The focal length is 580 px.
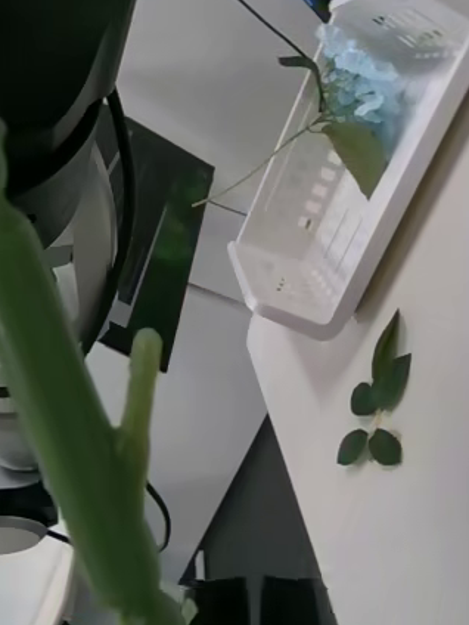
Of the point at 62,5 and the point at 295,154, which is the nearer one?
the point at 62,5

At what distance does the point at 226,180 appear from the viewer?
244.6cm

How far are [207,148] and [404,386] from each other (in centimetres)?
202.6

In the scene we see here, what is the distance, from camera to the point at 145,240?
175.0 cm

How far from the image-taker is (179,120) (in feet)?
7.641

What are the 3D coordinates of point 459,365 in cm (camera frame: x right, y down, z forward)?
(17.8, 4.2, 45.7)

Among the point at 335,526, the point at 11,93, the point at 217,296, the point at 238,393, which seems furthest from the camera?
the point at 238,393

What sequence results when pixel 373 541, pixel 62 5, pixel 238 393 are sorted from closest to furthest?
pixel 62 5, pixel 373 541, pixel 238 393

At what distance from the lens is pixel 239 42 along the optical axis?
7.375ft

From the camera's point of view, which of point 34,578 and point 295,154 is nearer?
point 295,154

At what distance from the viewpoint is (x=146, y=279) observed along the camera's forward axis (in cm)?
162.3

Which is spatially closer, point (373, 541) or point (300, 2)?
point (373, 541)

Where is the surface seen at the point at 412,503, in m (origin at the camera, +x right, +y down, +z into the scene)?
(0.141, 0.151, 0.456)

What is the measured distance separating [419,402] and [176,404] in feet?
7.985

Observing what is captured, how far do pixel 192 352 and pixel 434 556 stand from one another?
7.763 ft

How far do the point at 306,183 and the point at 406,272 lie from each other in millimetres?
289

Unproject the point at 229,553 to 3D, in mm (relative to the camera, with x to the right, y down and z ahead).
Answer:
(-25, 1182, 2850)

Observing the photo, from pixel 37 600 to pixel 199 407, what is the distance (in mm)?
1436

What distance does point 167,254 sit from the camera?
1742 millimetres

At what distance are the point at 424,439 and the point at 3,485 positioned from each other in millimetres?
321

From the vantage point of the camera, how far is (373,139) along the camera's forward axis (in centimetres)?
68.2

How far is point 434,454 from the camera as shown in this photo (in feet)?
1.477

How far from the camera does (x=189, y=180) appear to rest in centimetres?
212.1
